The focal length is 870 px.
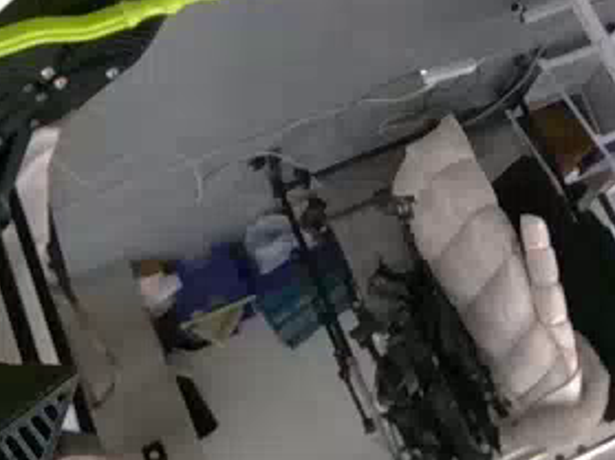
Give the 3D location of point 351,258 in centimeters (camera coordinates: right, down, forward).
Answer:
(18.3, 11.2, 353.3)

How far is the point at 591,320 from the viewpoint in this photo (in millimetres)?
3298

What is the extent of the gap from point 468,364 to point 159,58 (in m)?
1.661

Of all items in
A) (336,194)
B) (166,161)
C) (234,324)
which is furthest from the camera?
(234,324)

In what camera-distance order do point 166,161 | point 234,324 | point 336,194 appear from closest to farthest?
point 166,161 → point 336,194 → point 234,324

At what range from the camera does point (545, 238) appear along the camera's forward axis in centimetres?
321.9

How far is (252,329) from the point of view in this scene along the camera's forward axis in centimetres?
498.3

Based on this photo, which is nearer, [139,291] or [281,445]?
[139,291]

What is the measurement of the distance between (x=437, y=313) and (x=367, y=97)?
2.825 feet

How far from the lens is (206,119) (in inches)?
115.54

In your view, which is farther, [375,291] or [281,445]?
[281,445]

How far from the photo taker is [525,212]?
3459 millimetres

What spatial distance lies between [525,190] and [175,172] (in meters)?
1.393

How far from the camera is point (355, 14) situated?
2651mm

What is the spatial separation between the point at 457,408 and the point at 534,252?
0.642 m

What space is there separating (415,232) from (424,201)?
12.5cm

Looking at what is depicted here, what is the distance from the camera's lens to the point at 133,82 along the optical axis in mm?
2550

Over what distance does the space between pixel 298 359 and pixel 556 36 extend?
2383mm

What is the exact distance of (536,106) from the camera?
13.149ft

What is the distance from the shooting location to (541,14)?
9.732 feet

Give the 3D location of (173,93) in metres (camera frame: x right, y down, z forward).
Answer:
(-0.411, -0.424, 2.693)

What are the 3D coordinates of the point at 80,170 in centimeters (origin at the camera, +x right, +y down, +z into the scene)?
(-74.3, -20.1, 292.8)

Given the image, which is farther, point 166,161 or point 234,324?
point 234,324
